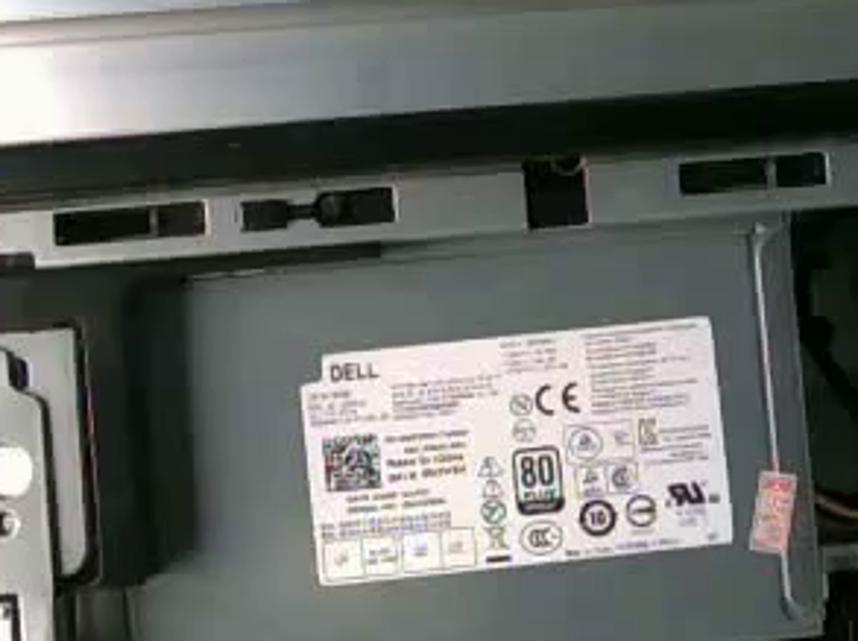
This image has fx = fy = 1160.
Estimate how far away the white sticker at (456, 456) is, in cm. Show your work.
Physical span ≈ 7.7 cm
Endpoints: (307, 472), (721, 430)
Span in the image = √((721 − 307)² + (472 − 430)²) = 416 px
Depth = focal length × physical span / span in the image = 1160 × 7.7 / 416 = 21.5 cm
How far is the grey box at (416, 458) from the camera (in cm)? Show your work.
Physical span ≈ 11.7 cm
Endpoints: (176, 481), (800, 423)
Span in the image = √((800 − 176)² + (481 − 423)²) = 627 px
Depth = focal length × physical span / span in the image = 1160 × 11.7 / 627 = 21.6 cm
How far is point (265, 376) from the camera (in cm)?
21.5
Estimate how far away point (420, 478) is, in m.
0.215
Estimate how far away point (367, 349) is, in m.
0.215
